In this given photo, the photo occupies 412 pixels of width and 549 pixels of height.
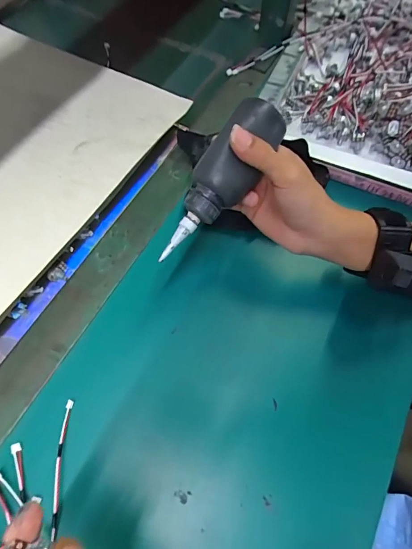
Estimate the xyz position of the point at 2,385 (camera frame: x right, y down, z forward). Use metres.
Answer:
(-0.189, 0.103, 0.334)

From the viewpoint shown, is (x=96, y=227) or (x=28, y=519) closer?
(x=28, y=519)

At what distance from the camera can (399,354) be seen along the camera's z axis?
0.365 m

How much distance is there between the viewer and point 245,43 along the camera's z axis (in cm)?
62.6

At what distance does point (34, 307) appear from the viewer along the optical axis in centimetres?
37.0

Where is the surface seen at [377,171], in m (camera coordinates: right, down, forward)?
(0.197, -0.119, 0.414)

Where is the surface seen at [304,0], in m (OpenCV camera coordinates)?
(0.162, -0.448, 0.588)

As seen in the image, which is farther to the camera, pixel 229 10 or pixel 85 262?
pixel 229 10

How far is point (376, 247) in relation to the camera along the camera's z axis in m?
0.317

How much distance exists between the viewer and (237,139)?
0.872 ft

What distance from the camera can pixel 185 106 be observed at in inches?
17.58

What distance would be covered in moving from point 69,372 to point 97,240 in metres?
0.146

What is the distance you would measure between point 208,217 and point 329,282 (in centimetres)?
17.5

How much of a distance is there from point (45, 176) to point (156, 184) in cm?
12.5

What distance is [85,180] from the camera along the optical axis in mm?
391

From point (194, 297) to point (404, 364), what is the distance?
225mm

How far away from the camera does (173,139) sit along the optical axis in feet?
1.489

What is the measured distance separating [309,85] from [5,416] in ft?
1.753

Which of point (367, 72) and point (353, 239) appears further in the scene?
point (367, 72)

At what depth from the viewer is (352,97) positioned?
47.3 centimetres

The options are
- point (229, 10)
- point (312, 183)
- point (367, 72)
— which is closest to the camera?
point (312, 183)

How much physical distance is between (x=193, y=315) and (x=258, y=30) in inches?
19.59

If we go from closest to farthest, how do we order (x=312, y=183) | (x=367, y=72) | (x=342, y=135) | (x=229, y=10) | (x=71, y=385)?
1. (x=312, y=183)
2. (x=71, y=385)
3. (x=342, y=135)
4. (x=367, y=72)
5. (x=229, y=10)
